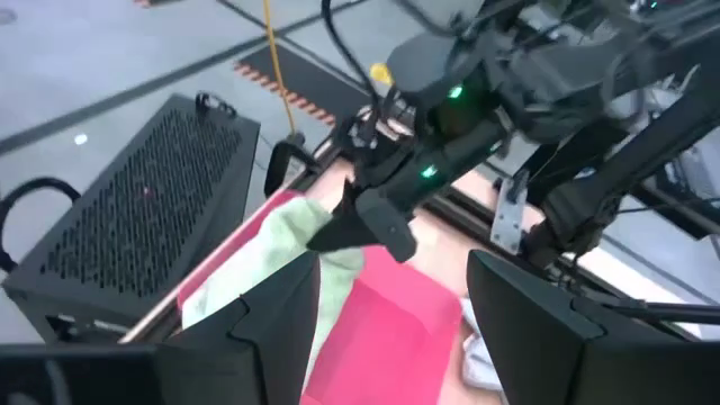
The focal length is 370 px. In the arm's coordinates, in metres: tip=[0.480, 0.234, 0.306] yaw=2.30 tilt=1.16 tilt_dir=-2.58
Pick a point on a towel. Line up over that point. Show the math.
Towel: at (296, 219)
Where the gripper would land: below the image
Offset right in the image ≈ -0.012 m
Offset up in the image ≈ 0.173 m
Image right, in the arm's axes = (cos(yaw), sin(yaw)) = (cos(2.30), sin(2.30)) = (-0.666, 0.746)
Image up, in the arm's axes = (-sin(yaw), cos(yaw)) = (-0.746, -0.666)
Move = offset right × image right + offset up × image up = -0.012 × (-0.666, 0.746) + 0.173 × (-0.746, -0.666) = (-0.121, -0.124) m
New position = tip + move = (0.480, 0.234) + (-0.121, -0.124) = (0.359, 0.110) m
Length of the move = √((-0.121)² + (-0.124)²) = 0.173 m
Lined up already (within 0.02 m)? 0.173 ≥ 0.02, so no
